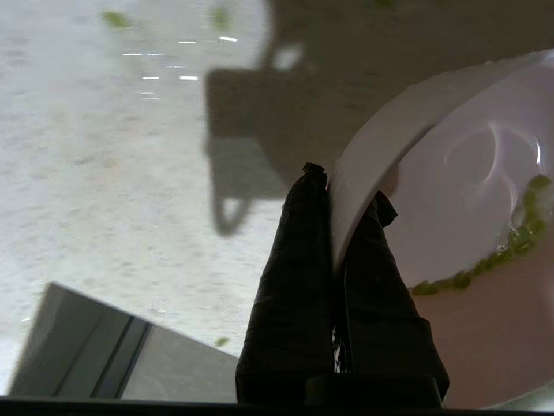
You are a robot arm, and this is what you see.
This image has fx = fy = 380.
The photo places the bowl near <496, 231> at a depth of 17 cm.
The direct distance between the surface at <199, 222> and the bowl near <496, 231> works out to 14 cm.
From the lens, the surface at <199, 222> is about 20 cm away.
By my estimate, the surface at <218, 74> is 16 cm from the camera.
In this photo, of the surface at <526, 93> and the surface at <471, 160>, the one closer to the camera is the surface at <526, 93>.
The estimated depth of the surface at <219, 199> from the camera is 19 cm.
